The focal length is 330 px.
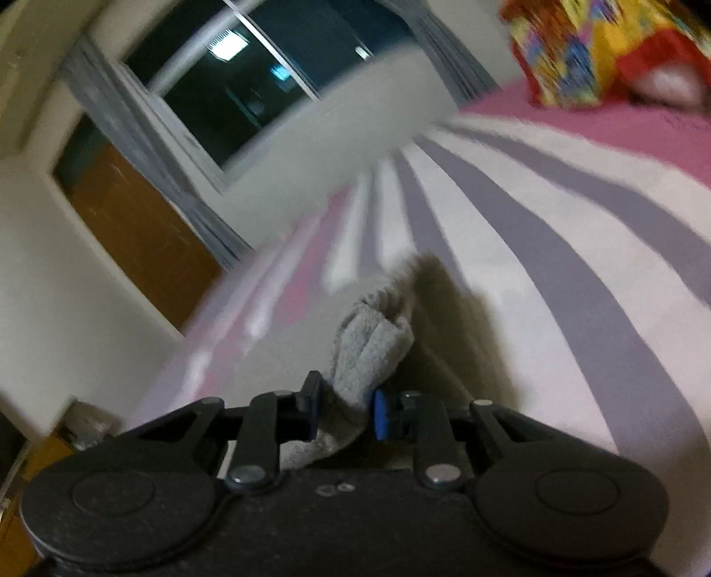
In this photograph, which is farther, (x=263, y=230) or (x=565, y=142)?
(x=263, y=230)

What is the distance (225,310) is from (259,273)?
0.16 meters

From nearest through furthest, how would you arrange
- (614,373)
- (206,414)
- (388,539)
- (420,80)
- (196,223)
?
(388,539) → (206,414) → (614,373) → (420,80) → (196,223)

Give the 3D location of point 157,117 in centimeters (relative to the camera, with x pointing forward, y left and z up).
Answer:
(176.8, 132.4, 130.7)

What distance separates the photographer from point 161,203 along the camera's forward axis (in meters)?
2.05

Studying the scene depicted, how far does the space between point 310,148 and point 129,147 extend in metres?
1.25

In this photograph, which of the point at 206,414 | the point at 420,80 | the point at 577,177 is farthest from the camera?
the point at 420,80

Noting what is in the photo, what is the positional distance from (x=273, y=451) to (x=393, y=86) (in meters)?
2.09

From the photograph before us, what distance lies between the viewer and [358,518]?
0.05 m

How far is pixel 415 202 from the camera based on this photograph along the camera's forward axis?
1.891 feet

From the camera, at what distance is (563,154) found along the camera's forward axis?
1.184 ft

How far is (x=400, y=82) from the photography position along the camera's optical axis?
163.2cm

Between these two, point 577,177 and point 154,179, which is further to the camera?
point 154,179

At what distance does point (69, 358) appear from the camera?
167.3cm

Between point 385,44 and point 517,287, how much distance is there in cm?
201.2

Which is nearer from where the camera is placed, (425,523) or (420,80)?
(425,523)

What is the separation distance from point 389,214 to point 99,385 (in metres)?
2.30

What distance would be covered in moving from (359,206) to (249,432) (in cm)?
80.9

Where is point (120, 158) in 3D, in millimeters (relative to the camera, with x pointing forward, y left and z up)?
(1866, 1684, 1087)

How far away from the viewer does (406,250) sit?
1.494 ft

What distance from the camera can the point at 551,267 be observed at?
0.24 metres

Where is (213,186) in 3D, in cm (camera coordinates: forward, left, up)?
(203.0, 90.5, 80.3)

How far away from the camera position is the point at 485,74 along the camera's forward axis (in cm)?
147.4
